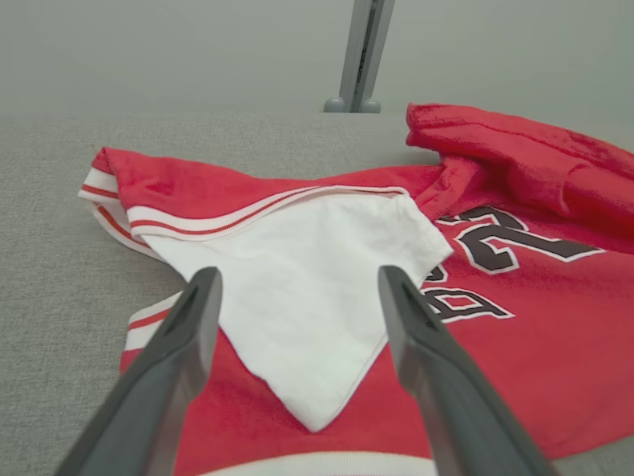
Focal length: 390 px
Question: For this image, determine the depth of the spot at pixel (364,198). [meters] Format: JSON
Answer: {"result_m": 0.231}

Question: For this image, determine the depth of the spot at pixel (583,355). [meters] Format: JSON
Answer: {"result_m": 0.210}

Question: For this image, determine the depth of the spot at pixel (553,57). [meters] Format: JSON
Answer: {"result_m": 0.778}

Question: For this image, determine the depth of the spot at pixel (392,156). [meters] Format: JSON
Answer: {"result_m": 0.349}

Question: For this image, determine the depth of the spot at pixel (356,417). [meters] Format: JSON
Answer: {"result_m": 0.168}

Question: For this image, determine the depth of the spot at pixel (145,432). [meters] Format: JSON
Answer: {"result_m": 0.062}

